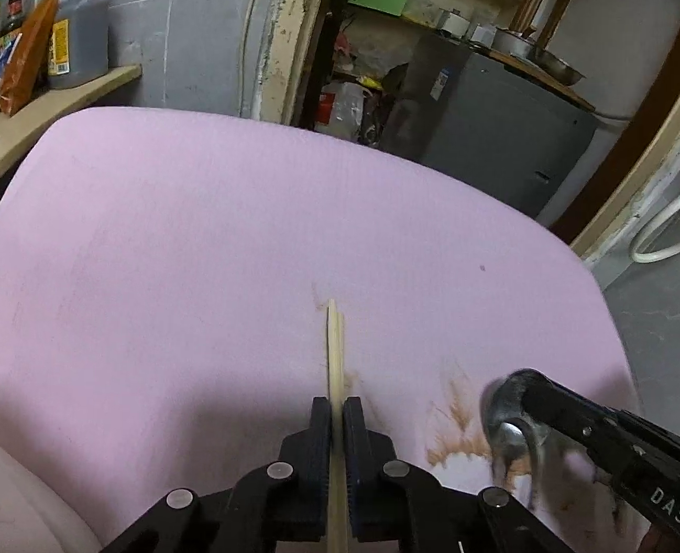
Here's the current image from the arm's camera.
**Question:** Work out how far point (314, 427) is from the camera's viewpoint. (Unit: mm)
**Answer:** About 93 mm.

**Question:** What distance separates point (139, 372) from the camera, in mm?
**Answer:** 108 mm, roughly.

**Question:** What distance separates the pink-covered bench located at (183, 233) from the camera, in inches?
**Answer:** I'd estimate 5.7 in.

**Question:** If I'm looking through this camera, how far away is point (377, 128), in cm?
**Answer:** About 135.2 cm.

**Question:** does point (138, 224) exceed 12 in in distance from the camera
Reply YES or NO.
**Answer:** NO.

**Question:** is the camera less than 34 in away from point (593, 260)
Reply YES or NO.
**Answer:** YES.

